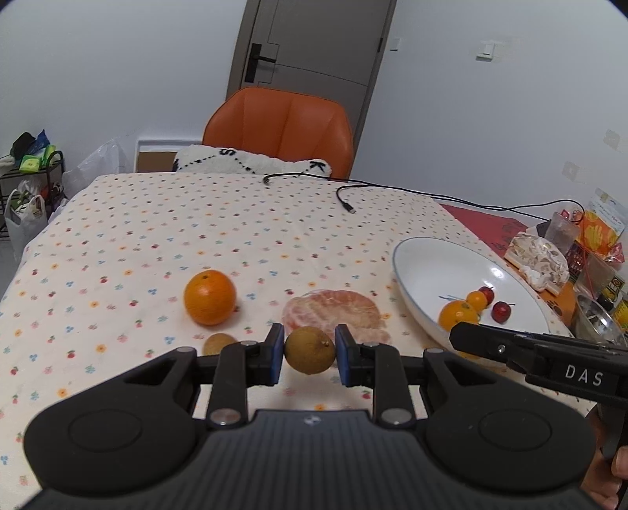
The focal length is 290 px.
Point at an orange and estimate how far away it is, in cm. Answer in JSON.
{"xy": [210, 293], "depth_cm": 20.2}
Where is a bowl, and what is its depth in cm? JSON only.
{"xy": [432, 270], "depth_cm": 33.8}
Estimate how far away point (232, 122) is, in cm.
83.2
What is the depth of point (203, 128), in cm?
147.0
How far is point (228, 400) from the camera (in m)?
0.07
